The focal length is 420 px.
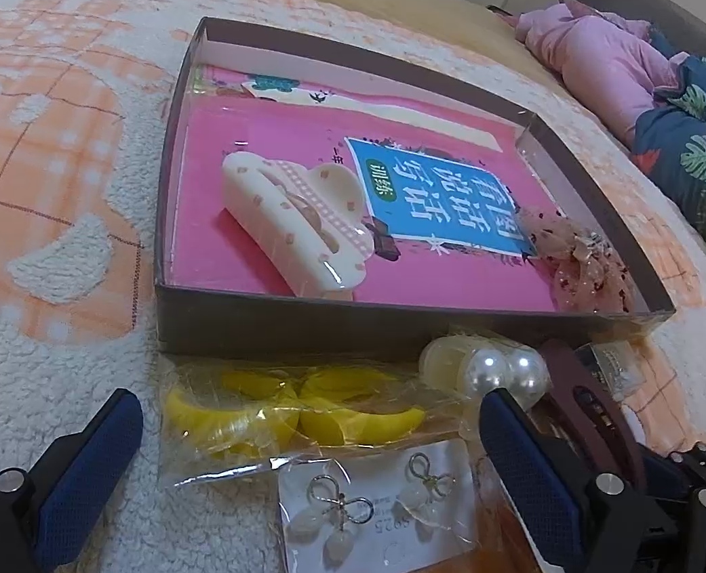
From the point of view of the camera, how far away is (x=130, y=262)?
0.141 m

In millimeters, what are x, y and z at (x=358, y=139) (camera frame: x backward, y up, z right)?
(-251, 92, 5)

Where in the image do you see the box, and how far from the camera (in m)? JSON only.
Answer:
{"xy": [377, 331], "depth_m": 0.129}

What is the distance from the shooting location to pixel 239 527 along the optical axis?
3.82 inches

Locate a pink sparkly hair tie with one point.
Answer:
[580, 260]

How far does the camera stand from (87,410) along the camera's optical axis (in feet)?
0.327

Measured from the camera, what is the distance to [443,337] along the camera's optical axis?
0.135 meters

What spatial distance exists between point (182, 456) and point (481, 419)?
85mm

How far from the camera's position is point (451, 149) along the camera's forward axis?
294 mm

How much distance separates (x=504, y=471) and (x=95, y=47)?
13.14 inches

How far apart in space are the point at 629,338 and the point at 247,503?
0.232 m

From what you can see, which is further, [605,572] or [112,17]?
[112,17]

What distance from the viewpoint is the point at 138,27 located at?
26.1cm

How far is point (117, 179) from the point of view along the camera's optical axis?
16.1 cm

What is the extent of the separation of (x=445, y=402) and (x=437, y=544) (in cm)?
4.5

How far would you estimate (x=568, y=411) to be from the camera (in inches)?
5.80

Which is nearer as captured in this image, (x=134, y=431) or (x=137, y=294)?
(x=134, y=431)

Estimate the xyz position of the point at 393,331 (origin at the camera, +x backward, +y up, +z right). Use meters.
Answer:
(-0.131, -0.014, 0.013)

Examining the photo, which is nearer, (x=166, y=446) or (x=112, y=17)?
(x=166, y=446)
